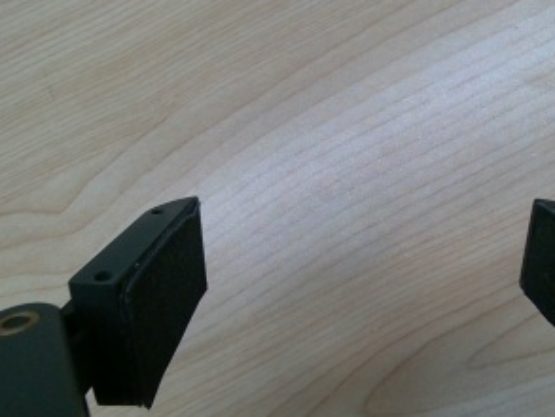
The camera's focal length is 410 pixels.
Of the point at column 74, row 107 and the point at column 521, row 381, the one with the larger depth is the point at column 74, row 107.
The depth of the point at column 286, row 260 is 17.1cm.
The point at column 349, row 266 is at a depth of 16.3cm.
